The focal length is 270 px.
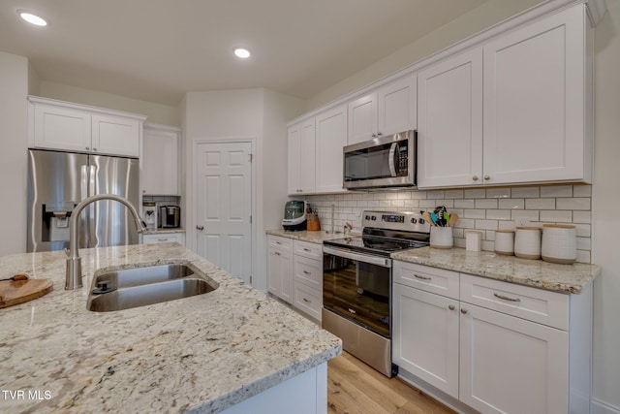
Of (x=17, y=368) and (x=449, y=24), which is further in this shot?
(x=449, y=24)

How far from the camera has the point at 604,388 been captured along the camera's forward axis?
5.05 ft

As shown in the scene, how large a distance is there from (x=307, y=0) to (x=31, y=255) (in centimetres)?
250

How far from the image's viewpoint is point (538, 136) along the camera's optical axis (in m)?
1.54

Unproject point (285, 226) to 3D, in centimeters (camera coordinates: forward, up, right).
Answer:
(342, -24, -31)

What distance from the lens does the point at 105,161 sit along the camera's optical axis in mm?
3027

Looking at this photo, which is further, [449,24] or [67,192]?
[67,192]

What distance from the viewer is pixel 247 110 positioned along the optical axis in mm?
3527

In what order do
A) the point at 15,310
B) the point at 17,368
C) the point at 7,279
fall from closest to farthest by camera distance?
the point at 17,368 < the point at 15,310 < the point at 7,279

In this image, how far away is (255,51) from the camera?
2693mm

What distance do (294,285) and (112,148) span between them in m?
2.62

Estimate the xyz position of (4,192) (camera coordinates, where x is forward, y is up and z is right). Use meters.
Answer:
(2.63, 0.14, -2.93)

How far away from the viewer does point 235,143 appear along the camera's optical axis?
353 centimetres

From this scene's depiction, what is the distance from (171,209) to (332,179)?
2.28m

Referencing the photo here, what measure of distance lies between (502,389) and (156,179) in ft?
13.4

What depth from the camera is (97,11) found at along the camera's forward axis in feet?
6.97

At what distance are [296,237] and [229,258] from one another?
113cm

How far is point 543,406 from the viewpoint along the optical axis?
127 cm

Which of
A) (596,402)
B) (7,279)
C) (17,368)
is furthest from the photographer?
(596,402)

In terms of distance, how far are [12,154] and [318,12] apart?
10.4 ft

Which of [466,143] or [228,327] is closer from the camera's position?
[228,327]

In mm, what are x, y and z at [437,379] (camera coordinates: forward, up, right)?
(1660, -1043, 771)

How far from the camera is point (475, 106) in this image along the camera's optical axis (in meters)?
1.79
